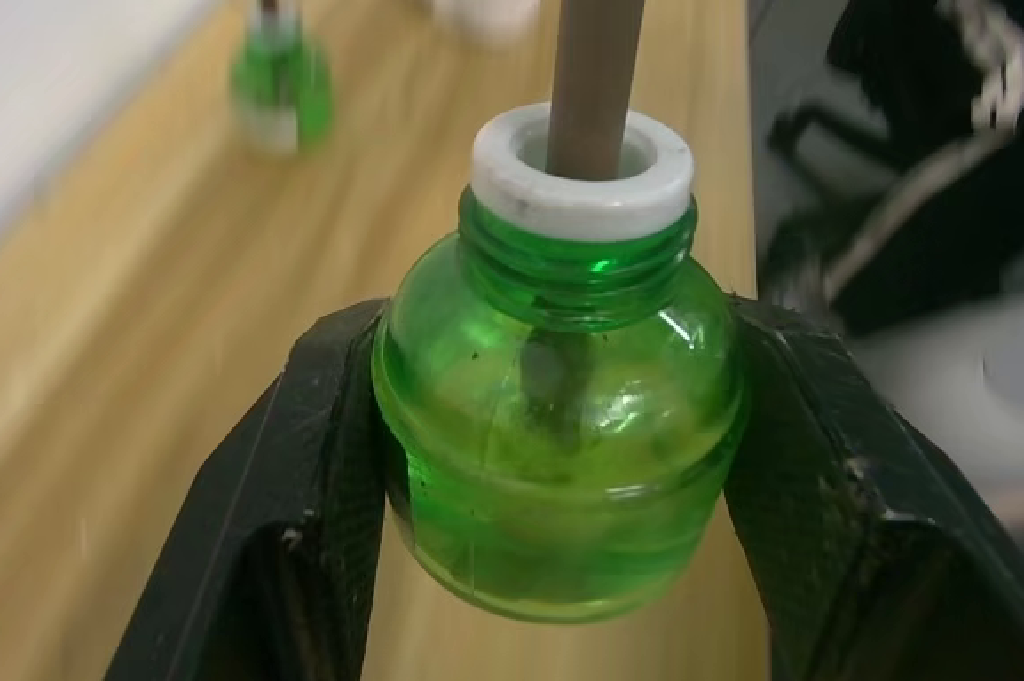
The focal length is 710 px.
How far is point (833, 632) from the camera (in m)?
0.06
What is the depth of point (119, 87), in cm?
31.6
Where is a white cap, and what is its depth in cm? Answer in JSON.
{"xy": [639, 204], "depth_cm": 6.3}
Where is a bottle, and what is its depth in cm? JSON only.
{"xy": [561, 378], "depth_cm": 6.9}
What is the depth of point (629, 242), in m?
0.06
